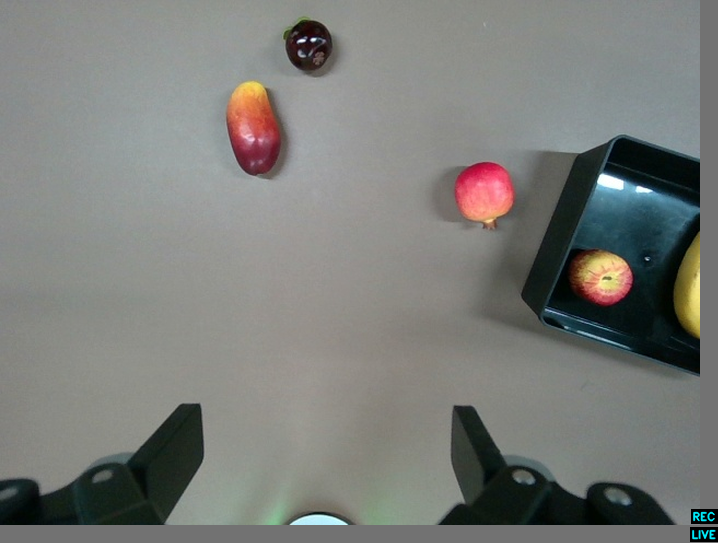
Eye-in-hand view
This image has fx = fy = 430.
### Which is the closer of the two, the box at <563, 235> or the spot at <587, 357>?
the box at <563, 235>

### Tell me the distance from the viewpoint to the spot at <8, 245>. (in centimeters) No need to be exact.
about 64 cm

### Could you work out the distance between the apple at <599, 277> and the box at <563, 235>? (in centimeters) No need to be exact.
about 8 cm

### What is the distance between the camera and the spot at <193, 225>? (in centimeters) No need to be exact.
about 63 cm

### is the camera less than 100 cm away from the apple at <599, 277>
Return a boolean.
true

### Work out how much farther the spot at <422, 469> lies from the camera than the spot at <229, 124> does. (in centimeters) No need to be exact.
about 12 cm

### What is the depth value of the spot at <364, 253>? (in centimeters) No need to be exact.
about 62 cm

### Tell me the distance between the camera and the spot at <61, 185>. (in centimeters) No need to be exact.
about 63 cm

